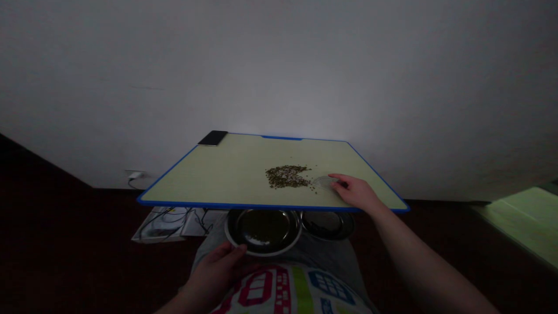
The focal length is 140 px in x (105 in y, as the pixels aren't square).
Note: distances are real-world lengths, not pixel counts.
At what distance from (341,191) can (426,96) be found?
2.350ft

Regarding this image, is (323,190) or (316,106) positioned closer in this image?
(323,190)

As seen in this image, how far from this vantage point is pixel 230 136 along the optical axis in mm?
597

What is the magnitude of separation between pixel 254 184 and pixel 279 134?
14.41 inches

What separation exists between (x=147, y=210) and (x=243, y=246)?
3.548 ft

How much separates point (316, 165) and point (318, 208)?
0.201 metres

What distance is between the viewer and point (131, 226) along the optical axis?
91.1 centimetres

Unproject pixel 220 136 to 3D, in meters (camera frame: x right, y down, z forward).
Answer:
(-0.247, -0.117, 0.595)

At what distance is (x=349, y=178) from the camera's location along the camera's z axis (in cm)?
33.2

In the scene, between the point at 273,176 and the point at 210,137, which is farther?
the point at 210,137

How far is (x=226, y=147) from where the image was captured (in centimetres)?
52.4

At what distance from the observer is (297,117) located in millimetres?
648

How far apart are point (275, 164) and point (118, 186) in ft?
3.267

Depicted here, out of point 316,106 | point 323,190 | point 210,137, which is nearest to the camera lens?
point 323,190

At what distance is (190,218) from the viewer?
0.813m

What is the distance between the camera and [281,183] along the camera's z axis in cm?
37.9

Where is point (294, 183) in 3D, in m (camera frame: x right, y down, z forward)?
(0.045, 0.098, 0.383)

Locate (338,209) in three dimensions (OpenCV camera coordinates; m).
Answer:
(0.144, 0.168, 0.330)

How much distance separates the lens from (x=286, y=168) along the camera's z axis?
43.8cm

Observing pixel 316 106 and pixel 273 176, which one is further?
pixel 316 106

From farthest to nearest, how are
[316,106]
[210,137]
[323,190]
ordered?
[316,106], [210,137], [323,190]

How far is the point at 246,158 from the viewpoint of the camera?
0.473m

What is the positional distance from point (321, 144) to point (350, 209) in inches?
14.92
